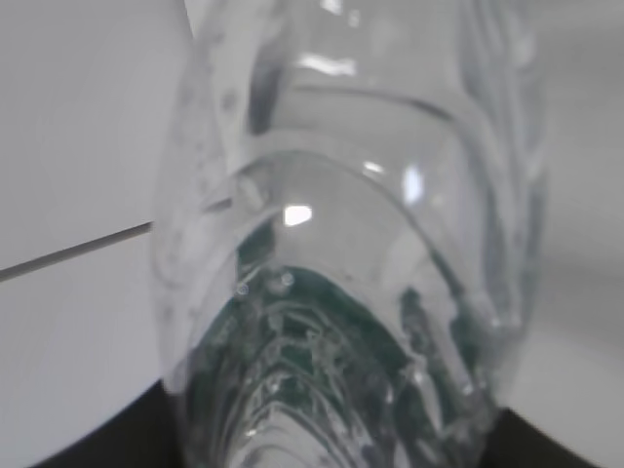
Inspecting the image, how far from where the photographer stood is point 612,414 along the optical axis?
0.695 ft

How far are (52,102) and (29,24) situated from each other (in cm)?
5.1

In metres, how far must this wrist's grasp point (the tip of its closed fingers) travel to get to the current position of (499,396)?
0.171

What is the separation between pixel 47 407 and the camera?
1.153ft

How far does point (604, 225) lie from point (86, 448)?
0.633 ft

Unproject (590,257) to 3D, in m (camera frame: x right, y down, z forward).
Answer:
(0.114, 0.016, 0.198)

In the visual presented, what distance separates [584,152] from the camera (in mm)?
187

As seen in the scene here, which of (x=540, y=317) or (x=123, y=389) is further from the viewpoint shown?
(x=123, y=389)

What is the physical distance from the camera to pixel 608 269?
0.637ft

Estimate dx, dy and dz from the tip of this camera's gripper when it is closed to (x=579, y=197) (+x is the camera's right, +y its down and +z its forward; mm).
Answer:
(105, -40, 74)

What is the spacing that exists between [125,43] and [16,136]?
0.103 m

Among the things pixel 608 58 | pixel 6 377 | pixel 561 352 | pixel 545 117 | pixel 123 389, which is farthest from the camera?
pixel 123 389

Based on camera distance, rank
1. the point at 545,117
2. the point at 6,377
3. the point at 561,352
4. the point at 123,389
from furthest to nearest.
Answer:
the point at 123,389
the point at 6,377
the point at 561,352
the point at 545,117

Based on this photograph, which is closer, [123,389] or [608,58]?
[608,58]

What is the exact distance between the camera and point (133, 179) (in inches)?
14.60

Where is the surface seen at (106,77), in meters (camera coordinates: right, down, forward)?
(-0.150, -0.103, 0.354)

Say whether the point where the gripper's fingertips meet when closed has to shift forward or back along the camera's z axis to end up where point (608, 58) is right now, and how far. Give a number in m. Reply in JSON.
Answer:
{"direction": "forward", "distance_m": 0.050}

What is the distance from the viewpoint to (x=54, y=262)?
1.124 ft

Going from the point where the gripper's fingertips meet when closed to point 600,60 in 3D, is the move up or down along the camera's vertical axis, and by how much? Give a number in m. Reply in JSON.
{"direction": "up", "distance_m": 0.088}

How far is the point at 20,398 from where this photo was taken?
339 mm

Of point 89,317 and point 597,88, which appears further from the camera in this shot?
point 89,317

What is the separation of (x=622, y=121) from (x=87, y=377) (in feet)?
1.233

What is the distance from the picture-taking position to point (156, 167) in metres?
0.381

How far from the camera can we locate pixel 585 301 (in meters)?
0.206

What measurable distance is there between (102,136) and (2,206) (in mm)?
81

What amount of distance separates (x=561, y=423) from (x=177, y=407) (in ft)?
0.725

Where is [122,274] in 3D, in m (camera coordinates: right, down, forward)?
(-0.147, 0.044, 0.374)
